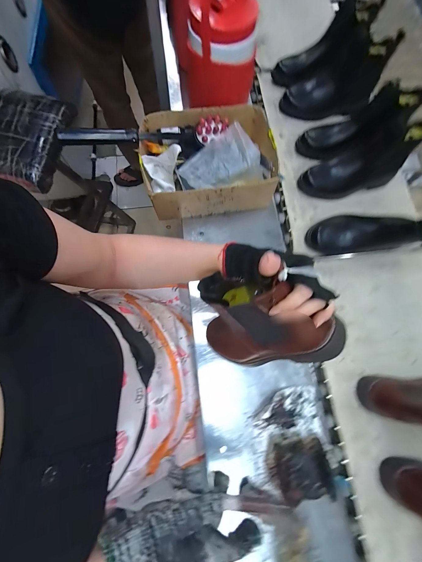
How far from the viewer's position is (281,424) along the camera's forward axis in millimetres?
441

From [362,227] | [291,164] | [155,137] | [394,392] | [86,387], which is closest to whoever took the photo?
[86,387]

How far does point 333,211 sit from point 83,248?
58.6 centimetres

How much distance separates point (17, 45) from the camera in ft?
3.125

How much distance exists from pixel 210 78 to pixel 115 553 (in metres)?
0.763

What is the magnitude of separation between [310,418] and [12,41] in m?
1.651

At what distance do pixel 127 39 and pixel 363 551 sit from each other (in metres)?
1.470

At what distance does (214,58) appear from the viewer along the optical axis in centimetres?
43.8

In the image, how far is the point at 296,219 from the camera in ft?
1.946

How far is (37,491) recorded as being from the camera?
15.0 cm

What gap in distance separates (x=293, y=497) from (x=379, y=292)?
0.445 m

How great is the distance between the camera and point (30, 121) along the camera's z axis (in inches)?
25.37

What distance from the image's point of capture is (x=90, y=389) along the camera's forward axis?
0.191 meters

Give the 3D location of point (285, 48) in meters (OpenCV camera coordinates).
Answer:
(0.267, -0.837, 0.852)

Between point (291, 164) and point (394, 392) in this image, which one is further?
point (291, 164)

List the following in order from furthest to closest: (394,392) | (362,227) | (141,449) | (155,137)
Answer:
(362,227), (155,137), (394,392), (141,449)

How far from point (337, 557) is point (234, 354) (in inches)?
14.90

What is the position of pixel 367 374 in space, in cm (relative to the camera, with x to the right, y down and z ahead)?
(33.1, 19.8, 50.1)

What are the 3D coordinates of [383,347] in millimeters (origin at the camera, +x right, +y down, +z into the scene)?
(376, 147, 516)

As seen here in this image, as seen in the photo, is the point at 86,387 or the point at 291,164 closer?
the point at 86,387

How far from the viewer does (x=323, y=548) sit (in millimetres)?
391

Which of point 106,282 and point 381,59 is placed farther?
point 381,59

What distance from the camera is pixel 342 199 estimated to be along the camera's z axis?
0.607 meters
